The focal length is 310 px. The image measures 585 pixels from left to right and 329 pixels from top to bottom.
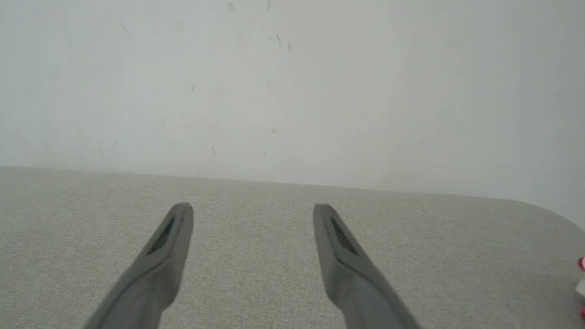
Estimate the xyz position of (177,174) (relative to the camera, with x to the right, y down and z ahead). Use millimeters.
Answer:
(-251, 21, 667)

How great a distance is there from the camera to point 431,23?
531 mm

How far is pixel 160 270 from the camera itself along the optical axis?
0.074 metres

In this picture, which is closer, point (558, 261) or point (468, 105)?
point (558, 261)

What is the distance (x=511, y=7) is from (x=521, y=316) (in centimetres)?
45.6

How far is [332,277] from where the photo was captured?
0.090 m

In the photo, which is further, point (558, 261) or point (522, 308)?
point (558, 261)

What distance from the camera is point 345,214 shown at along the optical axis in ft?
1.359

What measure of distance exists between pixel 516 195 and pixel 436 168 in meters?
0.162

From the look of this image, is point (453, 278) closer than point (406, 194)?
Yes

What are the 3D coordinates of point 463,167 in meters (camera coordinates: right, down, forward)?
(0.313, 0.006, 0.612)

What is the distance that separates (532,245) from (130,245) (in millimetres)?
456

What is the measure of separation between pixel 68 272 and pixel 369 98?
1.688ft

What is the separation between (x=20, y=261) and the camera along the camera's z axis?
278 millimetres

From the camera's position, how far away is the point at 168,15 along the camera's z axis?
0.549 m

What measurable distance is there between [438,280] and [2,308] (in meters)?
0.400

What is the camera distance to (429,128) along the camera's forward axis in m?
0.591

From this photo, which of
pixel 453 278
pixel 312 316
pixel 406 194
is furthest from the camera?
pixel 406 194

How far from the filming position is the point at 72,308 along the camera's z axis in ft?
0.767

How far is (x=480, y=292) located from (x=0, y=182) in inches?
26.64

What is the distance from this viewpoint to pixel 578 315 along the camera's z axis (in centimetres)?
27.8

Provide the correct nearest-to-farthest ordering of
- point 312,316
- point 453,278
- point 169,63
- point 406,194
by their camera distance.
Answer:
point 312,316 < point 453,278 < point 406,194 < point 169,63

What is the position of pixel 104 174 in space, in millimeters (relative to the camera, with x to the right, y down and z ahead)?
(-319, 15, 500)
